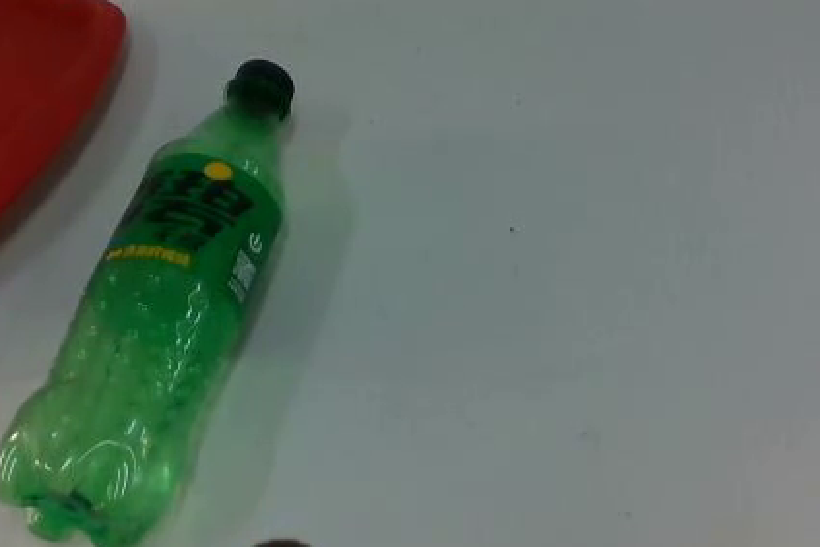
When it comes to actual width, the wider of the cap at [260, 84] and the bottle is the bottle.
Carrying the cap at [260, 84] to the bottle means a horizontal move to the left in the frame.
Vertical direction in the photo, the cap at [260, 84] to the bottle: down.
